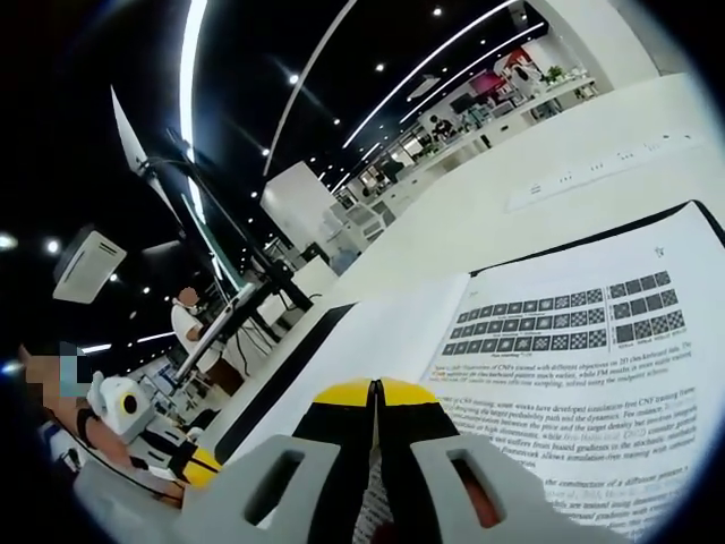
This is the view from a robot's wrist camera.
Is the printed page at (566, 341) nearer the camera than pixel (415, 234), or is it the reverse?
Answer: the printed page at (566, 341)
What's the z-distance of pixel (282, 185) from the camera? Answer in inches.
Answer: about 166.7in
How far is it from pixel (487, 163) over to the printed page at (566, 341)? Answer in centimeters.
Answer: about 58.4cm
